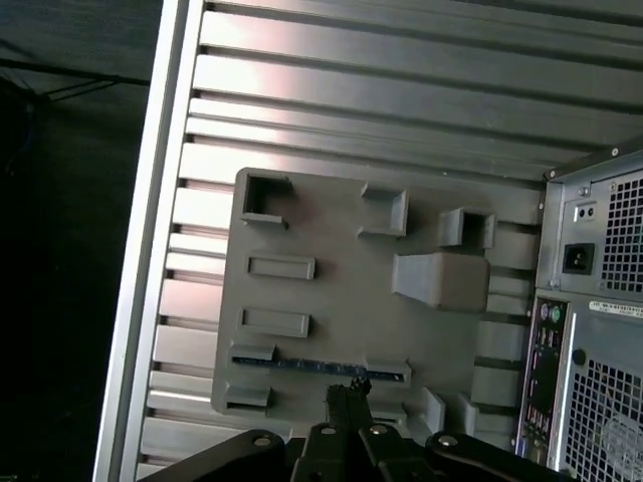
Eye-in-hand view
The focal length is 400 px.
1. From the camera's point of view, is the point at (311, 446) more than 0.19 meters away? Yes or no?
no
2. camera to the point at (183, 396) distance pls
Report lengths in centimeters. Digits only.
33.8
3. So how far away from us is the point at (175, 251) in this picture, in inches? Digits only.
13.5
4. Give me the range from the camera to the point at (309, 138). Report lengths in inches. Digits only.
13.6
